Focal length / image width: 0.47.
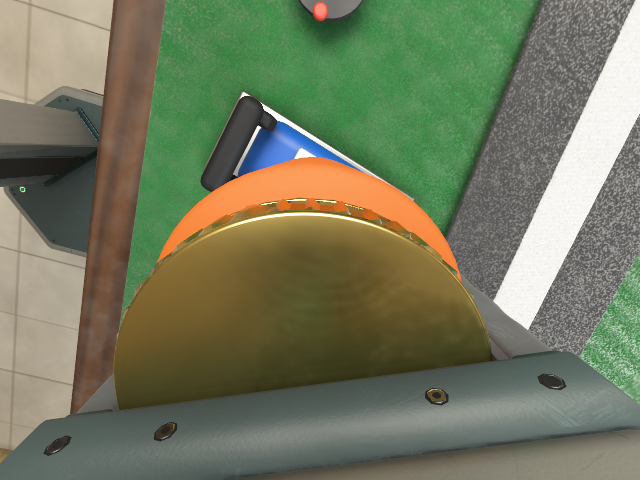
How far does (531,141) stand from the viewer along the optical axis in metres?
0.483

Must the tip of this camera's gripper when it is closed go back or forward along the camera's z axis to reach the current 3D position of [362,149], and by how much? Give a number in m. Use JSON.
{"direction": "forward", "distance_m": 0.292}

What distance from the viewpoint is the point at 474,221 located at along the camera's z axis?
514 millimetres

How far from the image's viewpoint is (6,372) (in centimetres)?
151.6

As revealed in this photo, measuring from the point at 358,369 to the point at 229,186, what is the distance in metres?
0.063

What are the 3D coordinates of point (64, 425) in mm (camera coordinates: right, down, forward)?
(-60, 44, 73)

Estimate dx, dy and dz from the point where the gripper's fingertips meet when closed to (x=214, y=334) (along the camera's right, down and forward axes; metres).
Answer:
(-0.021, 0.000, -0.135)

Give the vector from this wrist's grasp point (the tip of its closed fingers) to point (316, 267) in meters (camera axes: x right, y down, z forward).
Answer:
(0.002, -0.016, -0.139)

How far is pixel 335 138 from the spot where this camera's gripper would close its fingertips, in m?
0.341

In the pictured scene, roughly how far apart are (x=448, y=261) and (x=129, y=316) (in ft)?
0.292

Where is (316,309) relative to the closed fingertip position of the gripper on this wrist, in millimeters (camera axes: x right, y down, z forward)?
(2, -6, -137)

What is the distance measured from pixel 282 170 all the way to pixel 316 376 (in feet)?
0.188

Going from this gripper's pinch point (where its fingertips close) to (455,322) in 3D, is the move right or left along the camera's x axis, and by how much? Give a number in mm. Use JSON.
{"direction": "right", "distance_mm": 34}

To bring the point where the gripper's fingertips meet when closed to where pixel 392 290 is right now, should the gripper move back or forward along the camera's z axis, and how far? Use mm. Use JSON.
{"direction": "back", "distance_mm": 138}

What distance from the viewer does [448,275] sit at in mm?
69

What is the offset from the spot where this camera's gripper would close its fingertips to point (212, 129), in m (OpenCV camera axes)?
(-0.166, -0.195, 0.281)

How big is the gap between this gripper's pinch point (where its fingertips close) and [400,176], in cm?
35.5

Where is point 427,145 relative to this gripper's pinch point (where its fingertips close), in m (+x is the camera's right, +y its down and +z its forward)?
(0.175, -0.173, 0.291)

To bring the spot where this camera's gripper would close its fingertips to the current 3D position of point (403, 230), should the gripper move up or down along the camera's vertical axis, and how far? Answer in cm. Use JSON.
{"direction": "up", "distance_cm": 2.4}

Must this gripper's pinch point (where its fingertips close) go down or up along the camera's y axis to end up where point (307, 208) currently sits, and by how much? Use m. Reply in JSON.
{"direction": "up", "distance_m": 0.029}
